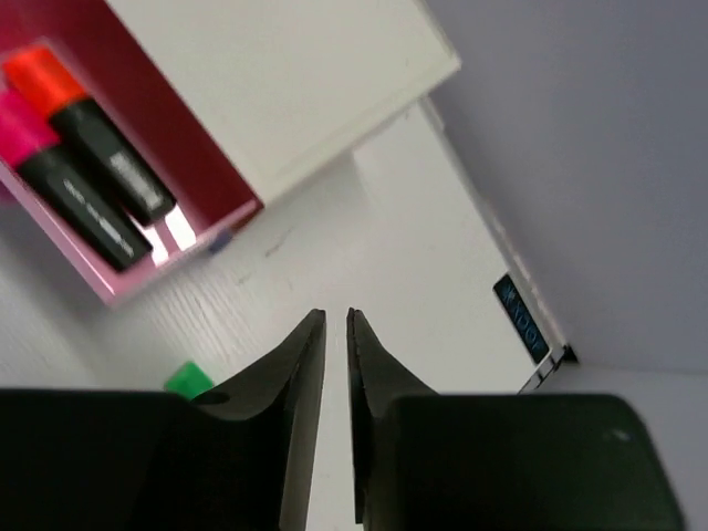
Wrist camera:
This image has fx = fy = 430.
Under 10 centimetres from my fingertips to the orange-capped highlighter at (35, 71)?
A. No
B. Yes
A
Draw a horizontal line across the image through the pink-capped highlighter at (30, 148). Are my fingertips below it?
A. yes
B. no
A
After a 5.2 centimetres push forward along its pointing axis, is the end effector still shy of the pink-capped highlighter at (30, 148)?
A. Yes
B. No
A
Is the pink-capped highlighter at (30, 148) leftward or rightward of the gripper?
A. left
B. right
A
